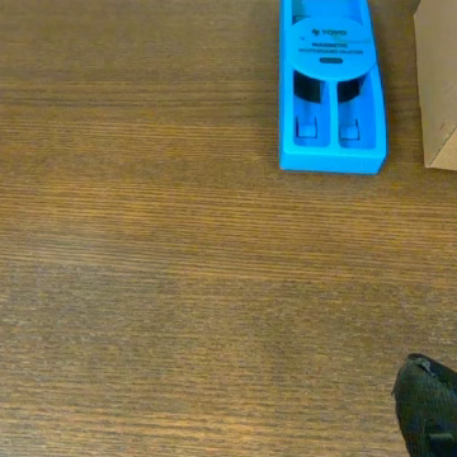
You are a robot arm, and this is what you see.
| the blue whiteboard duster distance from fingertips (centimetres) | 18.1 |
